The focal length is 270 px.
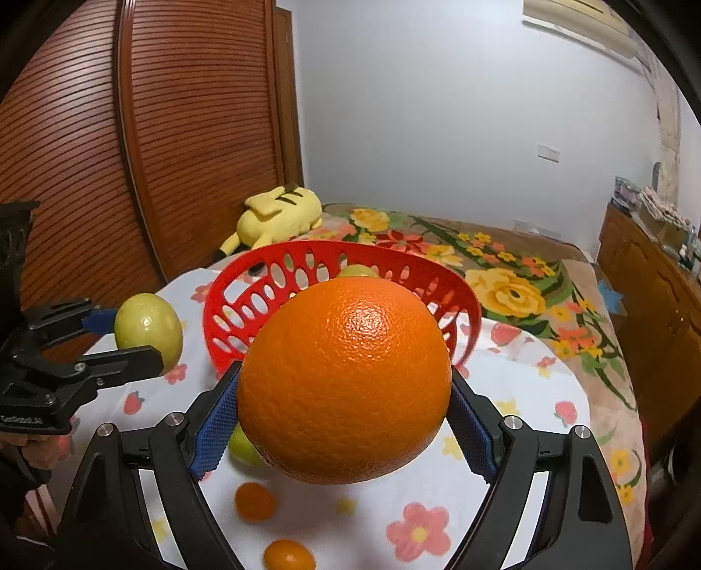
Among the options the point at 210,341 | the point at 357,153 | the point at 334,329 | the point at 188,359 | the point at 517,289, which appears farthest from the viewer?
the point at 357,153

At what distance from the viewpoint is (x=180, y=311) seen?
0.38 meters

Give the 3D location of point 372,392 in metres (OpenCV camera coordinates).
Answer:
(0.008, 0.028, 0.071)

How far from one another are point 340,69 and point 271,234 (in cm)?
162.2

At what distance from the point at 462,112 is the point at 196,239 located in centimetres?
180.4

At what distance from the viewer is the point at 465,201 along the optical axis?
1.81 metres

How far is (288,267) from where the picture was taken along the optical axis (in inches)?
13.12

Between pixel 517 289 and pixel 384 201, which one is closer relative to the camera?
pixel 517 289

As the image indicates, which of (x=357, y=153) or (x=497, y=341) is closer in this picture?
(x=497, y=341)

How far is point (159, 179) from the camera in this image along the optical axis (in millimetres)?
657

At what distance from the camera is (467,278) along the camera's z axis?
0.90 metres

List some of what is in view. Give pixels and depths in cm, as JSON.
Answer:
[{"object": "held lemon", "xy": [148, 327], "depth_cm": 12.2}, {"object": "red basket", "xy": [246, 298], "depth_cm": 28.2}]

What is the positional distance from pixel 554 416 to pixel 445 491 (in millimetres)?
152

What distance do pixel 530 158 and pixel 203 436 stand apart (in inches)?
83.51

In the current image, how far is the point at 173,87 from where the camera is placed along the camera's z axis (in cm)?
55.5

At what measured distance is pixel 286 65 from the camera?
1499 millimetres

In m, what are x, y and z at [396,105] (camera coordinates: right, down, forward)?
(0.385, -1.349, 1.600)

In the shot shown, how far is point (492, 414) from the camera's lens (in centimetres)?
7.4
